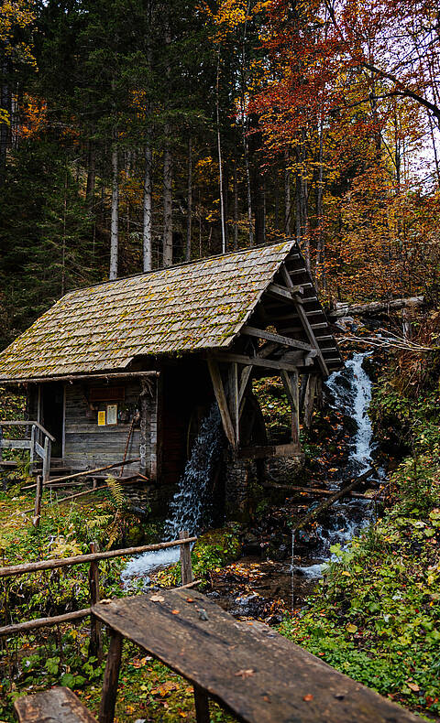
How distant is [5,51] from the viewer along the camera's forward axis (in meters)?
23.6

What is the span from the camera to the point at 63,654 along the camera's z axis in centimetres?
466

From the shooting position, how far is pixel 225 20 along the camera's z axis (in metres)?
20.6

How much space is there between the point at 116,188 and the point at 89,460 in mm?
12072

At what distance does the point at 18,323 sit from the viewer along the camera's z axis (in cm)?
1866

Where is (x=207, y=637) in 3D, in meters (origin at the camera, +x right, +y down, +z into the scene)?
(-0.07, 1.65, 2.87)

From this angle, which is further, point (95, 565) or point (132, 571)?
point (132, 571)

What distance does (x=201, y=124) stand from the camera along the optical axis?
18.6 meters

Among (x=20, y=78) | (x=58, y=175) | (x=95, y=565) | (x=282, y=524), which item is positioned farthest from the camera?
(x=20, y=78)

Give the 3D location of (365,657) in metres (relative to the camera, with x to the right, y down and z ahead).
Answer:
(1.28, 2.62, 4.24)

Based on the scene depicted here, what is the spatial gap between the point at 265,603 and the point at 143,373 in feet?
16.8

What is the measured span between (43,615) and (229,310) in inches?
230

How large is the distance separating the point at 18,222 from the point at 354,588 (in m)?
19.8

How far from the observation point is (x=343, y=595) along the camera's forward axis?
5562 mm

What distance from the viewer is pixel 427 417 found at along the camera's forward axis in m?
10.1

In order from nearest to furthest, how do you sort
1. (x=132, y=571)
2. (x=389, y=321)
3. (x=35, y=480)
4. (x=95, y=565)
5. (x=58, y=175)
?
(x=95, y=565) → (x=132, y=571) → (x=35, y=480) → (x=389, y=321) → (x=58, y=175)

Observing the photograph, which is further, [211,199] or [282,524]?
[211,199]

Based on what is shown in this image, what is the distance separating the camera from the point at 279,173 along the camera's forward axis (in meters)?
24.6

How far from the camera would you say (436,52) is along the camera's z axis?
937 cm

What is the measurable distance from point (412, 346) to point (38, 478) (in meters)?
8.09

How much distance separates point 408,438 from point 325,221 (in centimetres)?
1495

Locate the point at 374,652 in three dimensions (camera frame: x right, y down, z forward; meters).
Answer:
(1.38, 2.61, 4.30)

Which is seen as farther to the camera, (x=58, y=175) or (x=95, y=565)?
(x=58, y=175)
